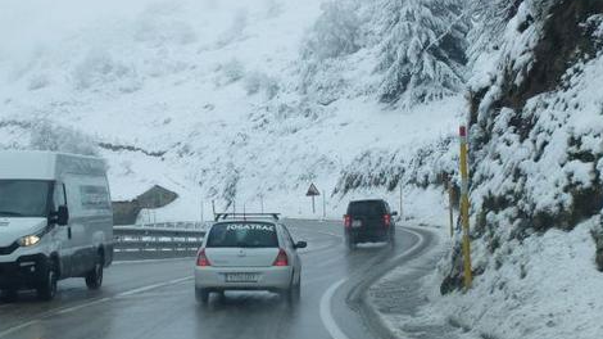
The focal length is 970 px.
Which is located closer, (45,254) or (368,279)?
(45,254)

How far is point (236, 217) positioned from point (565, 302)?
10.6 m

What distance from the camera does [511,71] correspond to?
15.6 m

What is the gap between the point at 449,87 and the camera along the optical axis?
78.7 meters

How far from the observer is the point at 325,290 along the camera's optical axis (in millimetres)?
18512

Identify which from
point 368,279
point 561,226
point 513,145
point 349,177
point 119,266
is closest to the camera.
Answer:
point 561,226

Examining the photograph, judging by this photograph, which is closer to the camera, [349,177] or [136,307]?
[136,307]

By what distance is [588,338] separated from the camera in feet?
28.5

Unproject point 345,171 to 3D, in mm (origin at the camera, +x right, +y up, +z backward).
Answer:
(3383, -167, -75450)

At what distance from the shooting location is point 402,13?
8041 centimetres

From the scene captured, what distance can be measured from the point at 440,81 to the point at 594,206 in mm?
67673

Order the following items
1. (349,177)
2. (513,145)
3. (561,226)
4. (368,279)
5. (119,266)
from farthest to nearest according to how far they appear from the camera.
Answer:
(349,177)
(119,266)
(368,279)
(513,145)
(561,226)

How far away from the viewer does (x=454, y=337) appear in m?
11.1

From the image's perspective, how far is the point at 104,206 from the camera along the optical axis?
21628mm

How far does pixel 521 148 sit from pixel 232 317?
4704 millimetres

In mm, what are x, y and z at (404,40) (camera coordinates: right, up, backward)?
(8265, 10377, -79648)

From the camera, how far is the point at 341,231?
168 ft

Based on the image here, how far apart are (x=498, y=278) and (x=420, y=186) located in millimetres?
52223

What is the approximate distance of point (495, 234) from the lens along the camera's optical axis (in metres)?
13.2

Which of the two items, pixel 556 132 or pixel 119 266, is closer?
pixel 556 132

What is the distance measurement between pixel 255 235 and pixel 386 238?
19114 mm

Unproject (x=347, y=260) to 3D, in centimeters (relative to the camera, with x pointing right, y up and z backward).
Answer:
(133, -267, -2869)

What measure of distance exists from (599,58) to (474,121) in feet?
14.1
